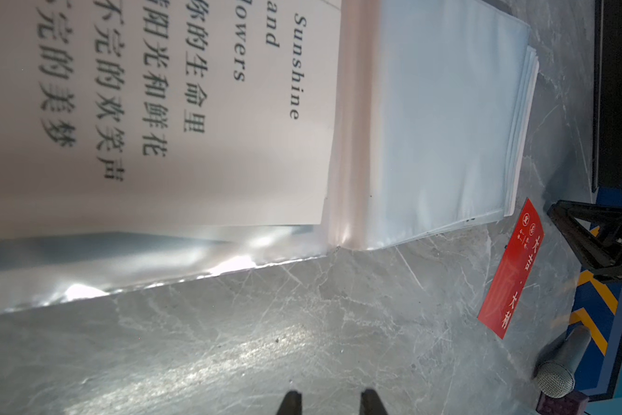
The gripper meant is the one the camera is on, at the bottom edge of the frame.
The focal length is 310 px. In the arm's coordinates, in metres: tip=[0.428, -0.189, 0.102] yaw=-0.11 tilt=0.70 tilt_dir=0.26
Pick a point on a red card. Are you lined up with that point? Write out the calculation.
Red card: pixel (522, 250)
Where the gripper would land if lowered straight down: (231, 303)
Error right in the image ~ 0.355 m
Error up in the image ~ -0.039 m (as if seen from straight overhead; perspective puts the point's pixel above the landing spot)
Image right, in the arm's axes = (cos(yaw), sin(yaw)) = (cos(-0.11), sin(-0.11)) = (0.994, -0.110)
Image up, in the arm's axes = (-sin(yaw), cos(yaw)) = (0.110, 0.994)
Move = error right * image right + error up * image up = 0.355 * (0.994, -0.110) + (-0.039) * (0.110, 0.994) = (0.349, -0.078) m
Target = tip + move = (0.428, -0.189) + (0.349, -0.078) = (0.777, -0.267) m
Length of the move = sqrt(0.349**2 + (-0.078)**2) = 0.358 m
Lined up (within 0.02 m)? 0.358 >= 0.02, so no
